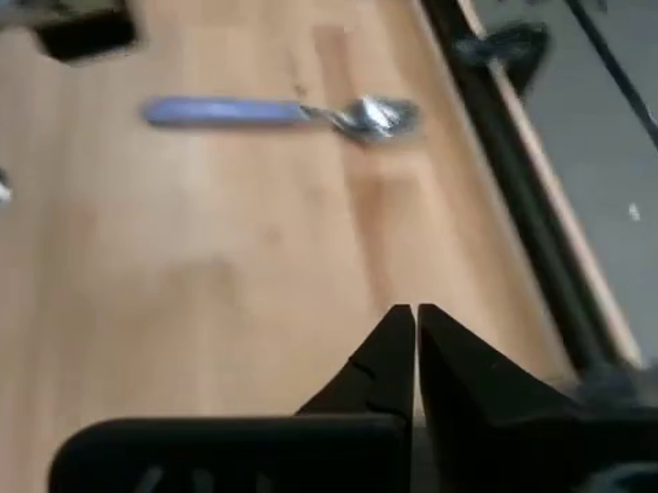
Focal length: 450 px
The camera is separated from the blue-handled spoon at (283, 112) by 27.9 centimetres.
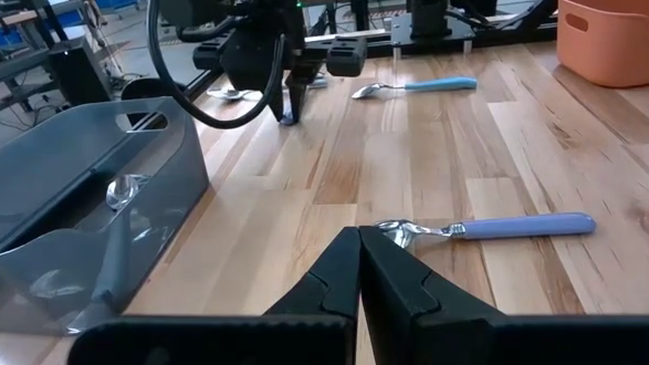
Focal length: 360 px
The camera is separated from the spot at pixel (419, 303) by 6.2 centimetres.
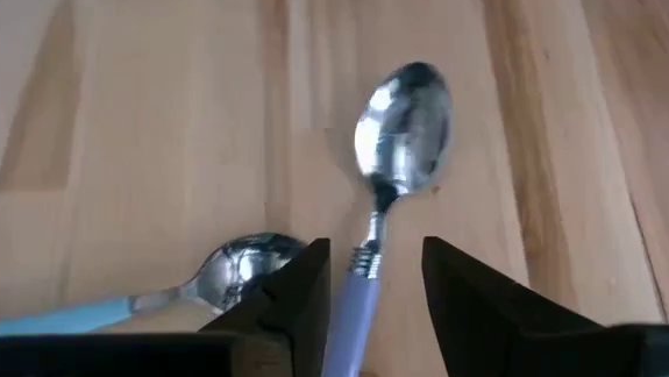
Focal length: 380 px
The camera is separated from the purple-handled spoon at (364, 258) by 14.0 centimetres.
